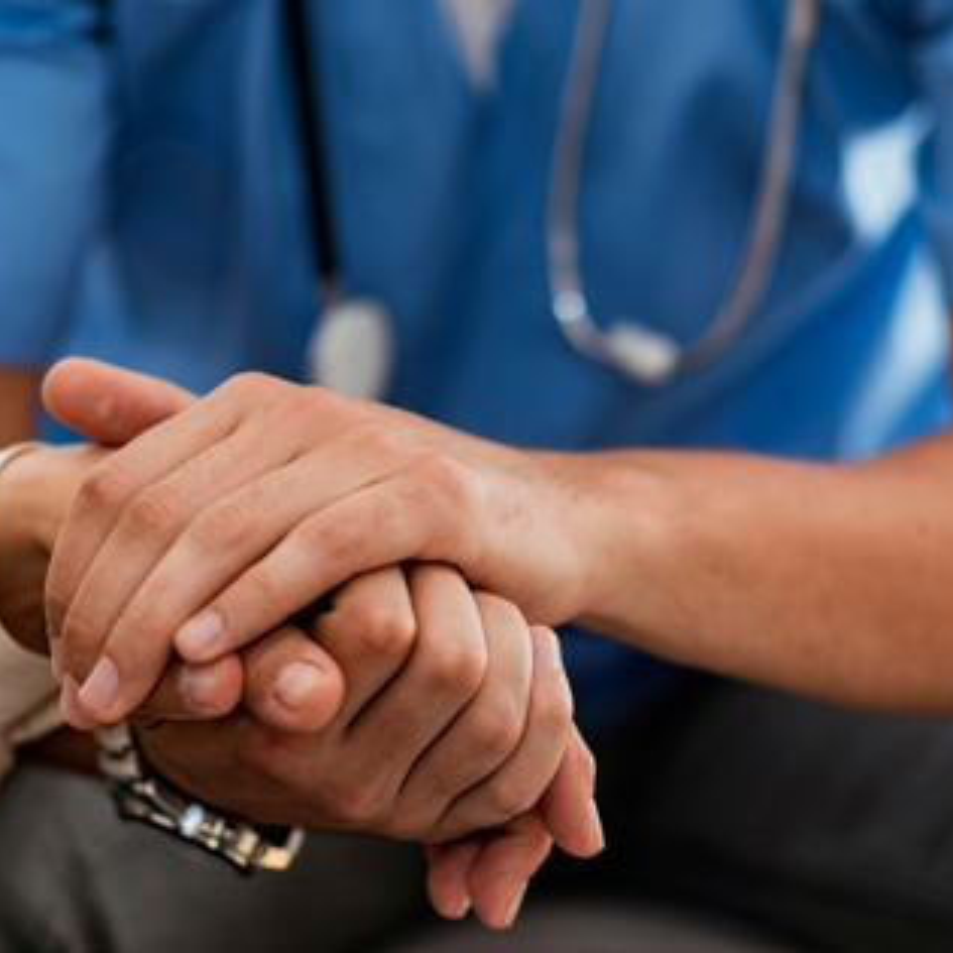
The longest side of the wristwatch at [189, 812] is approximately 0.077 m.
From the viewpoint of this photo, the wristwatch at [189, 812] is 0.693 m away.
